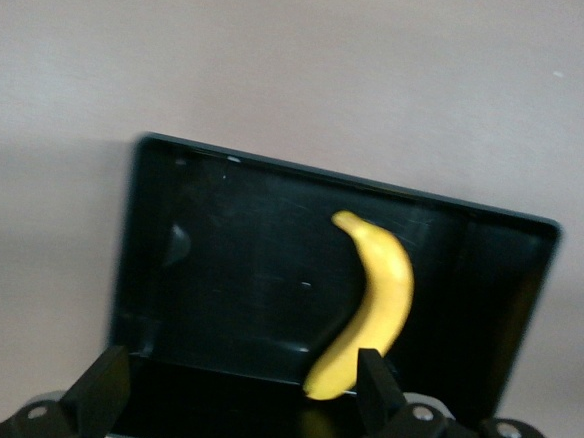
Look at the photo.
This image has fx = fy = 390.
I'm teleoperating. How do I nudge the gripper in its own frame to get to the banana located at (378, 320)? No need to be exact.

11 centimeters right / 5 centimeters down / 19 centimeters forward

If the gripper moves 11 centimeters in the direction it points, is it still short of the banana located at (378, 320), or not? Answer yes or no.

yes

